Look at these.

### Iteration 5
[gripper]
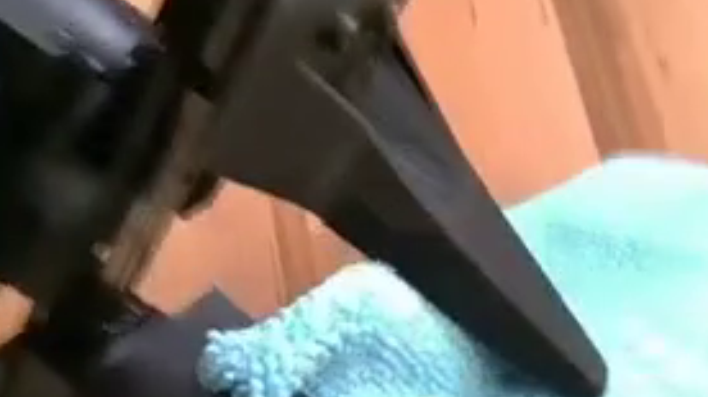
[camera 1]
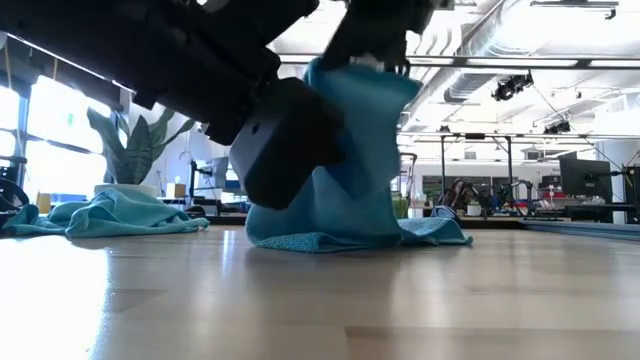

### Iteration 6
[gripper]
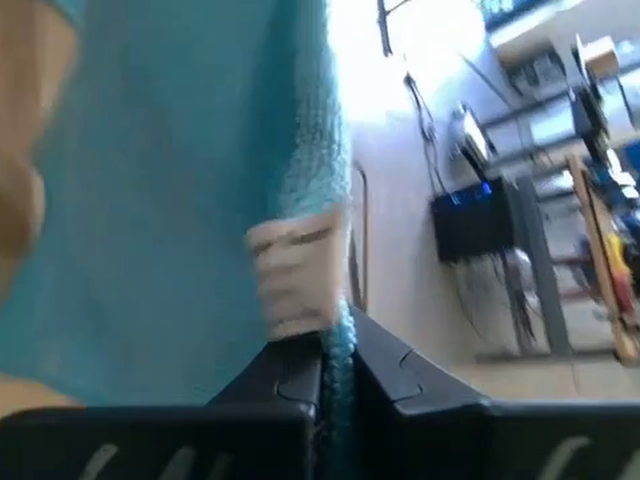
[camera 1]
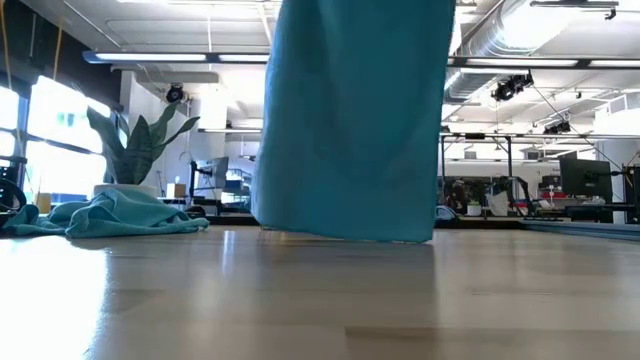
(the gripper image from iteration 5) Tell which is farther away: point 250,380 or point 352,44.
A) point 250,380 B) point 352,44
B
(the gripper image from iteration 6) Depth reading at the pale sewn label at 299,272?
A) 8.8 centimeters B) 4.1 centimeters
A
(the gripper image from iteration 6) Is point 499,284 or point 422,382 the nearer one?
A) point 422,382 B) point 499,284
A
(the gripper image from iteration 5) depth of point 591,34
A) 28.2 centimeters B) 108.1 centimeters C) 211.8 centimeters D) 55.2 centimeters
A
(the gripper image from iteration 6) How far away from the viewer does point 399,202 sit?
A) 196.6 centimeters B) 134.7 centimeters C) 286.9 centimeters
C
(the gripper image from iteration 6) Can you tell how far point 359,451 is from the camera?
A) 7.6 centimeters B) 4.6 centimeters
A
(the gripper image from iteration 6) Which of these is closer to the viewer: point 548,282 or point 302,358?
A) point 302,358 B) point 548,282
A
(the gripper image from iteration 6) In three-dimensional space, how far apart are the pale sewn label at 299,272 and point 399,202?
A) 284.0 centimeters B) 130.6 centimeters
A
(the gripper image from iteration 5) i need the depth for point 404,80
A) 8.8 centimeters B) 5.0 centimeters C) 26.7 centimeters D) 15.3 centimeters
D
